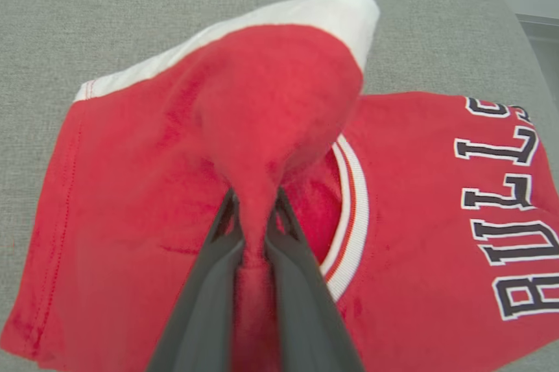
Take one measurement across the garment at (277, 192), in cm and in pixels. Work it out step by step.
True size ~ 32.2 cm
Edge pixels: (41, 192), (556, 192)
Size in pixels = 556 - 41 = 515 px
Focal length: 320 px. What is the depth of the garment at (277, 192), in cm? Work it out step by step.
Distance from the camera = focal length * true size / size in pixels = 320 * 32.2 / 515 = 20.0 cm
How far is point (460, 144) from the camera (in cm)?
19.3
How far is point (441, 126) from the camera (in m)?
0.193
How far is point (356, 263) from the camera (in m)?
0.164
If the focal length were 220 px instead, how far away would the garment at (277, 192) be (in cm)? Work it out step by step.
Distance from the camera = focal length * true size / size in pixels = 220 * 32.2 / 515 = 13.8 cm
